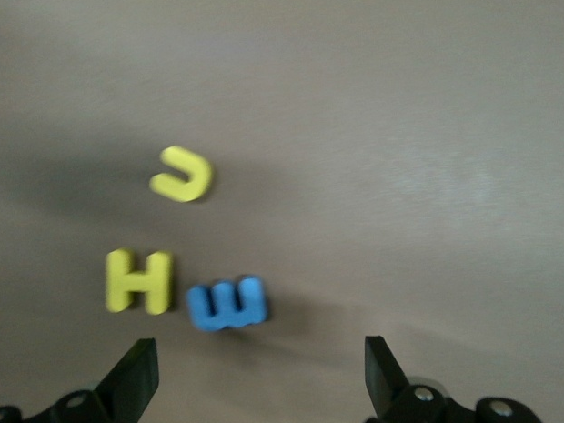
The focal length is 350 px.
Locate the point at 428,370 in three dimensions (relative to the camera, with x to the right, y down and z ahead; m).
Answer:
(0.079, 0.086, 0.187)

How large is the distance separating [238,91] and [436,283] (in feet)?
0.464

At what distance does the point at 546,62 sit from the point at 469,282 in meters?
0.117

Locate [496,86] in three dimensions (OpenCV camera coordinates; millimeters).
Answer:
(107, -62, 174)

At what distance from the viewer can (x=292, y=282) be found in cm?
18.4

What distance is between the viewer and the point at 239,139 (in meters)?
0.177

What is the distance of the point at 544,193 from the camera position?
0.585 feet

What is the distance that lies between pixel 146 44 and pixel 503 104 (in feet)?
0.594

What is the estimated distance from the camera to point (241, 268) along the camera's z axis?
0.602 ft

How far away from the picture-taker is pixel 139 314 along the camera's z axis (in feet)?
0.610

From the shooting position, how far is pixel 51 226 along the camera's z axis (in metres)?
0.183

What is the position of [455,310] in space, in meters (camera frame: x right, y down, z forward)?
(0.092, 0.052, 0.184)

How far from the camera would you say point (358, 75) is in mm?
174

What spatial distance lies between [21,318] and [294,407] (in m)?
0.154

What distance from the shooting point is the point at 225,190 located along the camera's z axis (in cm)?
18.0

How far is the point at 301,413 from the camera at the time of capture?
0.623ft

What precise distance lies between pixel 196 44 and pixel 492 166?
0.161m

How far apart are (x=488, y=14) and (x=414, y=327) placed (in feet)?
0.532
